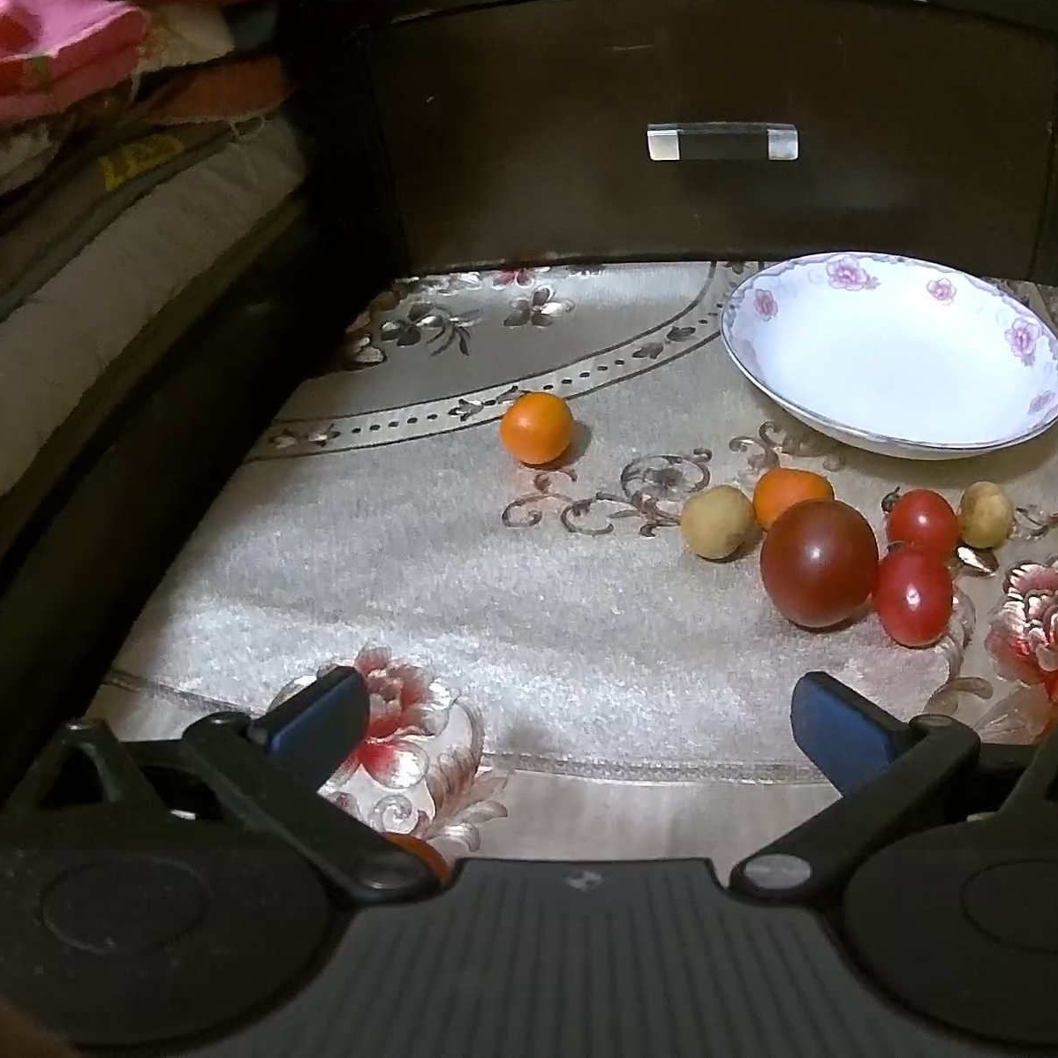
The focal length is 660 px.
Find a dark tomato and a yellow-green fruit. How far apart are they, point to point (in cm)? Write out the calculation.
Dark tomato: at (819, 549), depth: about 20.1 cm
Yellow-green fruit: at (716, 521), depth: about 23.6 cm
Difference in the image plane: about 2.9 cm
Depth difference = 23.6 - 20.1 = 3.5 cm
Straight-line distance = sqrt(difference in the image plane^2 + depth difference^2) = sqrt(2.9^2 + 3.5^2) = 4.5 cm
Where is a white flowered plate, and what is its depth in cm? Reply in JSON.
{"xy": [903, 358], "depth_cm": 31.2}
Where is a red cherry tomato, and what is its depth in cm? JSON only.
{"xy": [912, 597], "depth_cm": 19.8}
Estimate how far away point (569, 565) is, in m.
0.25
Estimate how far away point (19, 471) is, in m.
0.20
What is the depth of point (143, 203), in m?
0.26
